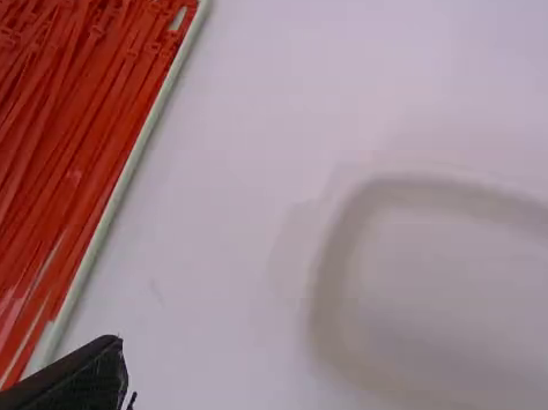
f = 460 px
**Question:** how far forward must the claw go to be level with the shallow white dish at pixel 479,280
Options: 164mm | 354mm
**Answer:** 164mm

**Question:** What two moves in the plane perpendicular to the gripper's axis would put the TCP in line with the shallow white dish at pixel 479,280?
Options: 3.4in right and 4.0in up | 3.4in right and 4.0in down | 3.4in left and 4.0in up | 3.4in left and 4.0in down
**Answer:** 3.4in right and 4.0in down

